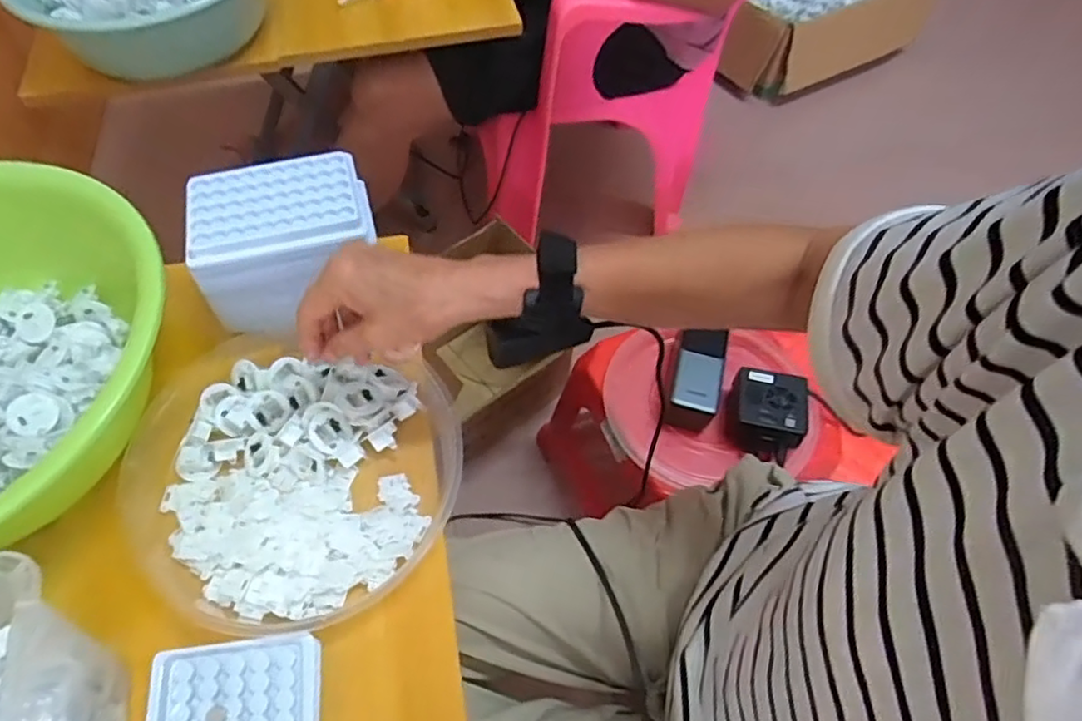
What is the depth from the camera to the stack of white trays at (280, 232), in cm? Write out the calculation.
Edge pixels: (184, 238), (377, 238)
True span across the line of sight ≈ 15.5 cm
Span in pixels = 377 - 184 = 193 px
Focal length ≈ 640 px
Depth = focal length * true span / span in pixels = 640 * 15.5 / 193 = 51.4 cm
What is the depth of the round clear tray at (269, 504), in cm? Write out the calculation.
Edge pixels: (119, 478), (461, 478)
True span across the line of sight ≈ 25.2 cm
Span in pixels = 461 - 119 = 342 px
Depth = focal length * true span / span in pixels = 640 * 25.2 / 342 = 47.2 cm
